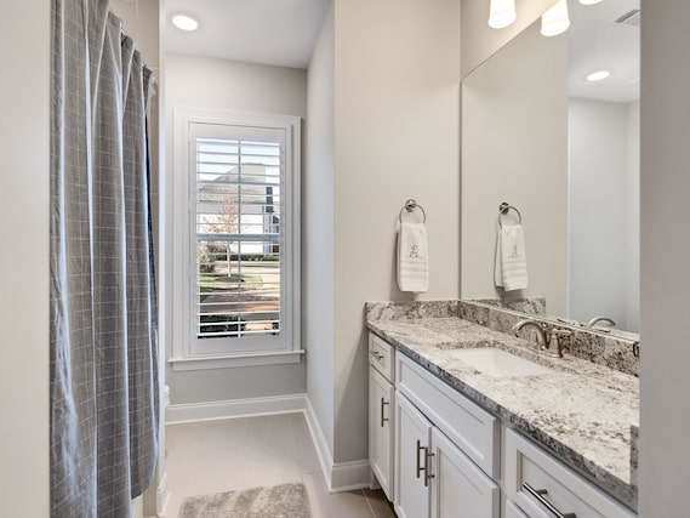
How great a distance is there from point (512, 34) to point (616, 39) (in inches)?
22.3

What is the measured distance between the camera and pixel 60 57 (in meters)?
0.86

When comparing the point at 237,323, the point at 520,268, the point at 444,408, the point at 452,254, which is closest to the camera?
the point at 444,408

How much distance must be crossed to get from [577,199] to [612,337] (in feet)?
1.77

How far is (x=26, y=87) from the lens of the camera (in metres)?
0.50

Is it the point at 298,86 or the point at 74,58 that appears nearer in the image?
the point at 74,58

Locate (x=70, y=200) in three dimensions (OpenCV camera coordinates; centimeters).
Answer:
(-72, -15, 97)

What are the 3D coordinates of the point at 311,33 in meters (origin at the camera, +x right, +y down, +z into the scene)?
(-0.23, -1.50, 2.45)

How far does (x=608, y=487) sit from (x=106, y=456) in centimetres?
133

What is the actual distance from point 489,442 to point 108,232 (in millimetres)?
1314

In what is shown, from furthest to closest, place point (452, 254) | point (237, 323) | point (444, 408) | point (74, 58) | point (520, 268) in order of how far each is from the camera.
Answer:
point (237, 323), point (452, 254), point (520, 268), point (444, 408), point (74, 58)

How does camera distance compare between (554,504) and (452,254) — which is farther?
(452,254)

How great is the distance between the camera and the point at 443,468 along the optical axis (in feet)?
4.11

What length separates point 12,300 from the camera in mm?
469

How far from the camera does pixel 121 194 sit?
4.08 ft

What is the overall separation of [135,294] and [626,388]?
1633mm

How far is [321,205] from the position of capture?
231cm

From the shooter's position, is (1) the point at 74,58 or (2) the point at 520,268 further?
(2) the point at 520,268

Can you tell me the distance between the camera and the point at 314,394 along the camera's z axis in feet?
8.56

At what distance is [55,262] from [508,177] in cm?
186

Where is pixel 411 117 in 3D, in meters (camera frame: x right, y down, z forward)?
(0.37, -0.78, 2.04)

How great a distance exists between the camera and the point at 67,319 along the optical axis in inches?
35.8

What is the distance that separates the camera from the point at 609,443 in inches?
29.2
